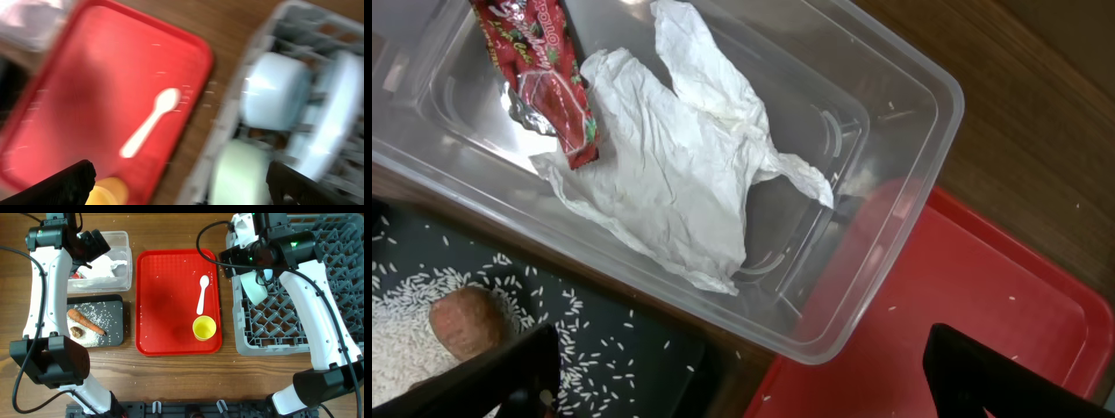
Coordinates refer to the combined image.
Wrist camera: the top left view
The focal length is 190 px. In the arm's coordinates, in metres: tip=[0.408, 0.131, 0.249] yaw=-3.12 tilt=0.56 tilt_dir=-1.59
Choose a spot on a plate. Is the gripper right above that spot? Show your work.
Plate: pixel (335, 114)
Spot straight below the gripper: (177, 138)
Offset right in the image ≈ 0.136 m
Offset up in the image ≈ 0.033 m
Image right, in the arm's axes = (cos(yaw), sin(yaw)) = (cos(-3.12), sin(-3.12)) = (-1.000, -0.022)
Image up, in the arm's axes = (-sin(yaw), cos(yaw)) = (0.022, -1.000)
Move = offset right · image right + offset up · image up = 0.136 · (-1.000, -0.022) + 0.033 · (0.022, -1.000) = (-0.135, -0.036) m
New position = tip + move = (0.408, 0.131) + (-0.135, -0.036) = (0.273, 0.095) m
Length of the move = √((-0.135)² + (-0.036)²) = 0.140 m
Lined up (within 0.02 m)? 0.140 ≥ 0.02, so no
